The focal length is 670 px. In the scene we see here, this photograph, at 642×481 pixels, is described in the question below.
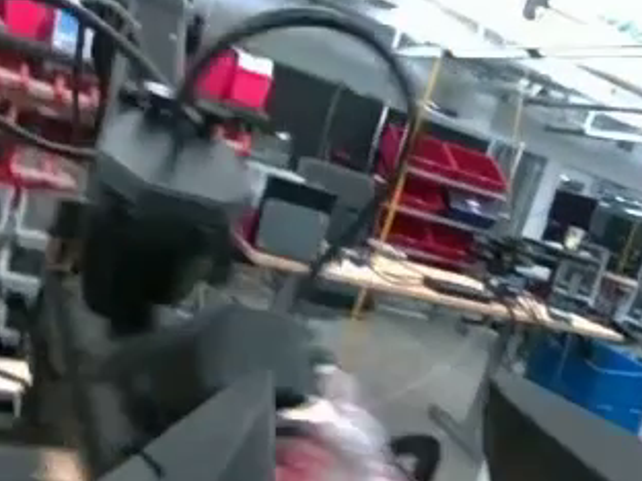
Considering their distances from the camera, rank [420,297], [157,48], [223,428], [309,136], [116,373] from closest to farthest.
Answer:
[223,428], [116,373], [157,48], [420,297], [309,136]

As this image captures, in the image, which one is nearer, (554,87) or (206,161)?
(206,161)

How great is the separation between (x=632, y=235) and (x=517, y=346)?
8.713 ft

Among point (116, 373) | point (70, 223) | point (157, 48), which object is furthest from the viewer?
point (157, 48)

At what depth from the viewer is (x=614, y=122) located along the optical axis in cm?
535.0

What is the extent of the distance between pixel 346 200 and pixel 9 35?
160.1 cm

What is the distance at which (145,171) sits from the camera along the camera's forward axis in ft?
0.813

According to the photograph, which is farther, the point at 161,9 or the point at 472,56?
the point at 472,56

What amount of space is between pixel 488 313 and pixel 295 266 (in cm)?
82.4

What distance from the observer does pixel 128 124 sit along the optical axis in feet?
0.881

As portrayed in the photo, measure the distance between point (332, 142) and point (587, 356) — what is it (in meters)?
2.787

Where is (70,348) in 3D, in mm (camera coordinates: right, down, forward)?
(-106, 46, 278)

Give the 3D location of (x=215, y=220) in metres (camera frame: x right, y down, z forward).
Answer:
(-0.041, -0.007, 0.260)

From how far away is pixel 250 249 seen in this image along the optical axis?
7.436 ft

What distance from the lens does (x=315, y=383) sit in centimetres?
24.0

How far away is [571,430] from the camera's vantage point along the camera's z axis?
80mm

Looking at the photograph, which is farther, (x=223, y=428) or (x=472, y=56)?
(x=472, y=56)

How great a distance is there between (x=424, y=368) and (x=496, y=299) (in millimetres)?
1089

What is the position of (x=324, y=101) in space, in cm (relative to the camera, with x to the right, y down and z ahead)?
(2.0, -105.4, 515.3)

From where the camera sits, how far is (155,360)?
24.6 cm

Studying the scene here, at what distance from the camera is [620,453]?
7.3 centimetres

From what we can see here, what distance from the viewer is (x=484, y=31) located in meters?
5.132

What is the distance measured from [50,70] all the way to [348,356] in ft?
6.687
